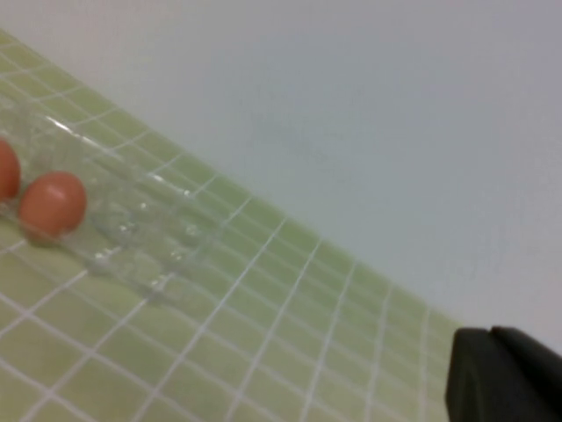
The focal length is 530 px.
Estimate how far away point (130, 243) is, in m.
0.46
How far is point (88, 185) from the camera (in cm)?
48.5
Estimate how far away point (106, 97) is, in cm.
63.3
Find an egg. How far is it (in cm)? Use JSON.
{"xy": [54, 202], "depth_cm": 41.1}
